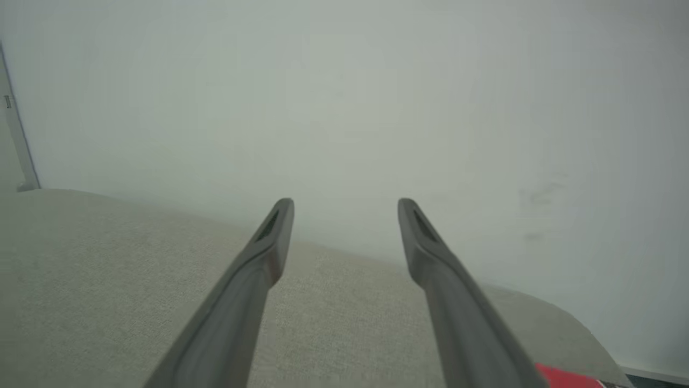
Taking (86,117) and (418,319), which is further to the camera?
(86,117)

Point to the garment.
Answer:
(565, 376)

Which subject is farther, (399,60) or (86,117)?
(86,117)

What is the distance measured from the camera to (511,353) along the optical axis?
0.176 ft

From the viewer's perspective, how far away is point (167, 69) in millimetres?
630

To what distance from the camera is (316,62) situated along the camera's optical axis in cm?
55.6

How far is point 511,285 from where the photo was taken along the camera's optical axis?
60.3 cm

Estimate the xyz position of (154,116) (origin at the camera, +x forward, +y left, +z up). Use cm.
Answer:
(67.2, 49.1, 19.3)

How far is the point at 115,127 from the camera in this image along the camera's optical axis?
27.96 inches

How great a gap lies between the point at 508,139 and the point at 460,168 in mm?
104

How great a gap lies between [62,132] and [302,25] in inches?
32.34

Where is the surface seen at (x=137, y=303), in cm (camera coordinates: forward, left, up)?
(29.2, 23.6, -12.9)

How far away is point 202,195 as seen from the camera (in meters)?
0.707

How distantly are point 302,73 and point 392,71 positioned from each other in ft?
0.630

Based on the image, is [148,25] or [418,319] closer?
[418,319]

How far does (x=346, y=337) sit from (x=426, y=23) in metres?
0.544

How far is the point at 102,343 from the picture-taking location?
9.53 inches

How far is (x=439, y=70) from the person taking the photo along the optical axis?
1.668 feet
